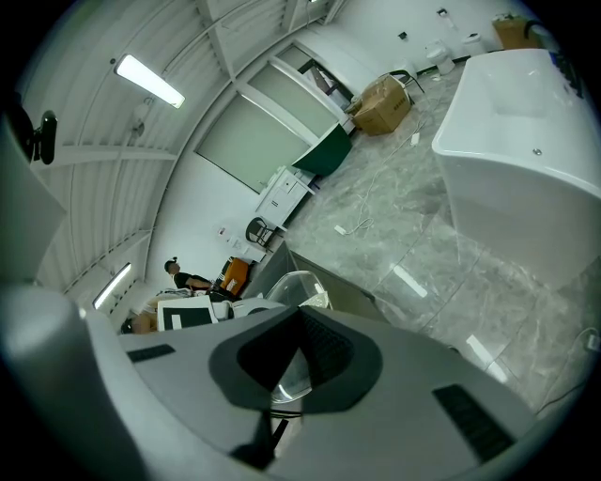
what's the real distance the surface at (302,224) to the surface at (217,298)
2.03 m

Of the two, the surface at (423,273) and the surface at (407,147), which one is farther back?
The surface at (407,147)

Work out how far the surface at (302,224) is from the camera's viewpoint.
2.48 m

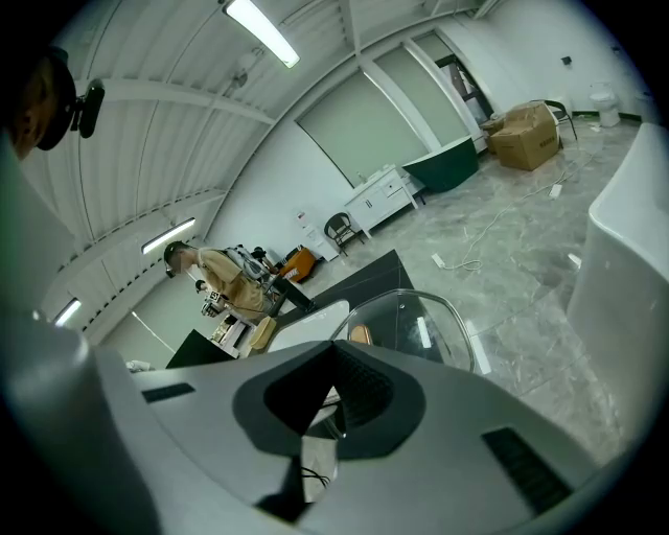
what's the real distance the surface at (464,266) to the surface at (410,201)
1.64 m

Of the two, the surface at (372,144) and the surface at (295,301), which one is farther back?
The surface at (372,144)

Work out how far the surface at (319,140) is from the camera's viewpoint.
2.53 m

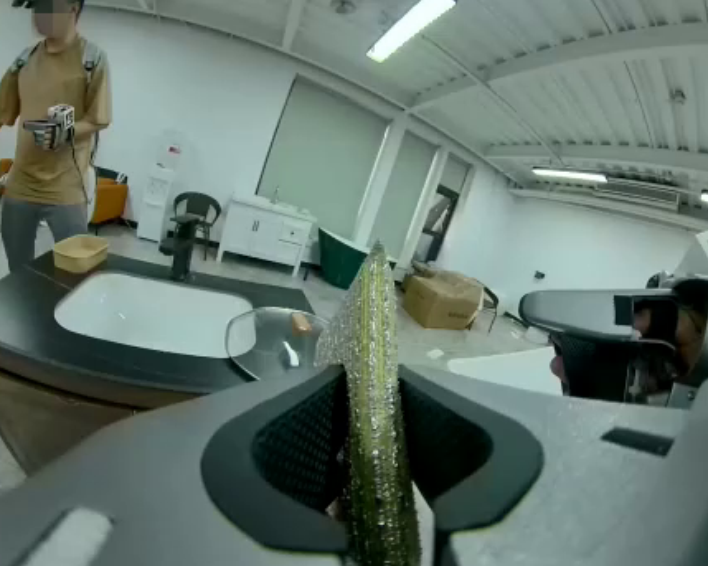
what's the real distance the surface at (471,117) to the surface at (274,225)
3.18 m

Of the two, the surface at (274,225) and the surface at (160,316), which one is farther back?
The surface at (274,225)

Work out how far the surface at (471,117) is from the camera's viewpoint.
2.94 m

